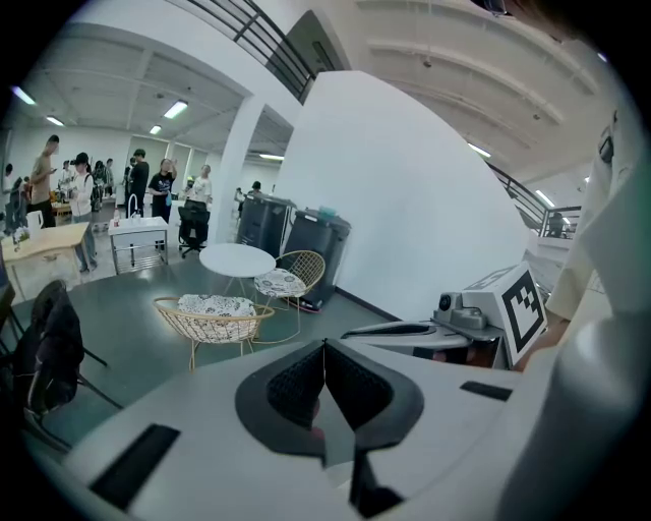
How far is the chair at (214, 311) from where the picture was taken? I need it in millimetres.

around 708 mm

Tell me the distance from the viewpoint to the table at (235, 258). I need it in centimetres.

around 92.2 cm

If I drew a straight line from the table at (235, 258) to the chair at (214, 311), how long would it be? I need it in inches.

around 14.3 in

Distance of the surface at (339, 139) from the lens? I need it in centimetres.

around 192.8 cm

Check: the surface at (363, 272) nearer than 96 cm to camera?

nope

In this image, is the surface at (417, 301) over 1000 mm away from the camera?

yep

